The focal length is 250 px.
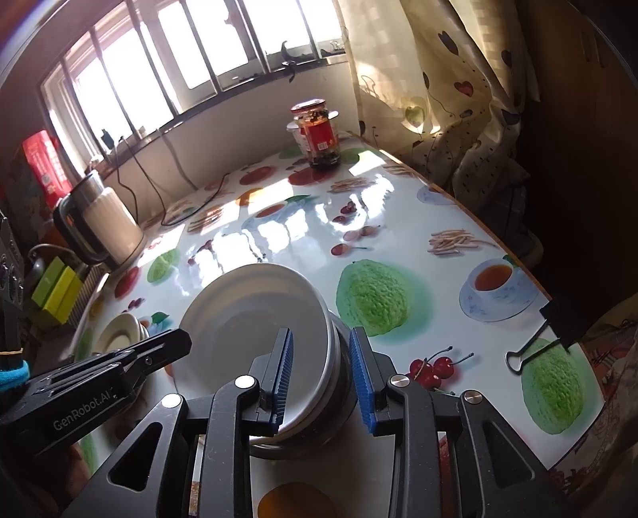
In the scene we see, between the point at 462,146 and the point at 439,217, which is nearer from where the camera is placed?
the point at 439,217

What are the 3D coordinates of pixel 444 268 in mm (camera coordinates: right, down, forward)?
(127, -2, 226)

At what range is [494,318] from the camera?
17.5cm

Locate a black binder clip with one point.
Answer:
(554, 331)

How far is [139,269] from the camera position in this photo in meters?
0.410

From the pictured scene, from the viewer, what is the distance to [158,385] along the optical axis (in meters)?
0.222

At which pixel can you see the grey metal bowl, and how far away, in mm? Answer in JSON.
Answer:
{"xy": [341, 383], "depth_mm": 138}

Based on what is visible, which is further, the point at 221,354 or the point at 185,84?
the point at 185,84

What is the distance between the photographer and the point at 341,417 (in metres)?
0.134

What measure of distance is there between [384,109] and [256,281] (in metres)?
0.529

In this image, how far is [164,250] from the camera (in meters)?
0.422

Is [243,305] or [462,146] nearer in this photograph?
[243,305]

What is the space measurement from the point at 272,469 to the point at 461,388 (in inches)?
6.35

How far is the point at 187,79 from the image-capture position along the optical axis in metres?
0.476

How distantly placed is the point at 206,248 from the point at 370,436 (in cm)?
35.6

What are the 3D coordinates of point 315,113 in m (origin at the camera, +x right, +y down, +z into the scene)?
(-0.005, -0.274, 0.364)

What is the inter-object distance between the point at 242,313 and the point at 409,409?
0.422ft

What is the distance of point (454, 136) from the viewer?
439mm

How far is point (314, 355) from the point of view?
12.7cm
